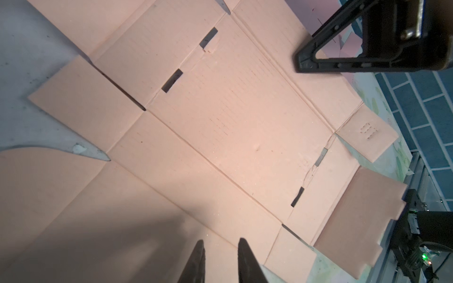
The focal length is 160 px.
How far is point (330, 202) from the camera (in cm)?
16.8
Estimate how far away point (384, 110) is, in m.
0.42
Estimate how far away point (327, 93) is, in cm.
15.7
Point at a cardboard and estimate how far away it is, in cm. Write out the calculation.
Pixel: (370, 203)
Opposite edges: (338, 265), (387, 177)
Apparent size = sqrt((387 - 338)^2 + (265 - 177)^2) = 101 px
True size: about 9.7 cm
Depth = focal length * true size / apparent size = 160 * 9.7 / 101 = 15.4 cm
